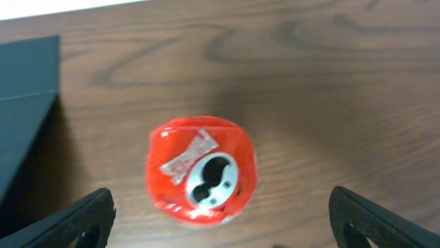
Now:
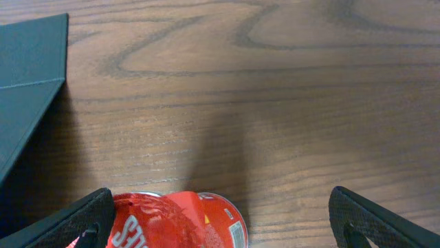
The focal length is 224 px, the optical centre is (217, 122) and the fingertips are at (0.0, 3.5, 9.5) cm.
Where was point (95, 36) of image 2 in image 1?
[84, 54]
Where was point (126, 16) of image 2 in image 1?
[111, 38]
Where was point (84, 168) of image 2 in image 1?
[79, 166]
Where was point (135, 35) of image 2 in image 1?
[119, 53]
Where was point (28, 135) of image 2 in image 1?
[31, 138]
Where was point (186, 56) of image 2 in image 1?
[165, 70]
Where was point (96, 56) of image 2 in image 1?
[86, 71]
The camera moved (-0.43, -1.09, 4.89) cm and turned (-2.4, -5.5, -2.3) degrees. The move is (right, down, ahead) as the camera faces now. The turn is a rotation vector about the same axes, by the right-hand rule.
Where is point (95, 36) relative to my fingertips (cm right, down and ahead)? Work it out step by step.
Same point in image 1: (84, 54)
Lens distortion: small
With the camera's turn undone = (84, 54) rotated by (2.4, 5.5, 2.3) degrees = (113, 43)
Shift in x = 113 - 95 = 18 px
Pixels from centre = 113 - 217 = -104 px
Depth = (focal length · move right - pixels from centre · move ahead) / shift = (224 · (-0.43) - (-104) · 4.89) / 18 = (-96.32 - (-508.56)) / 18 = 412.24 / 18 = 22.9 cm
Right of the camera ≈ -12.7 cm
Down from the camera ≈ -9.0 cm
Offset = (right, down, depth) - fingertips = (-12.7, -9.0, 22.9) - (0.0, 3.5, 9.5) = (-12.7, -12.5, 13.4) cm
Between the fingers? no
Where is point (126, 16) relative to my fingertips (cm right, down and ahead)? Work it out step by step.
Same point in image 1: (111, 38)
Lens distortion: small
With the camera's turn undone = (111, 38) rotated by (2.4, 5.5, 2.3) degrees = (138, 27)
Shift in x = 138 - 126 = 12 px
Pixels from centre = 138 - 217 = -79 px
Depth = (focal length · move right - pixels from centre · move ahead) / shift = (224 · (-0.43) - (-79) · 4.89) / 12 = (-96.32 - (-386.31)) / 12 = 289.99 / 12 = 24.2 cm
Right of the camera ≈ -10.0 cm
Down from the camera ≈ -11.6 cm
Offset = (right, down, depth) - fingertips = (-10.0, -11.6, 24.2) - (0.0, 3.5, 9.5) = (-10.0, -15.1, 14.7) cm
Between the fingers? no
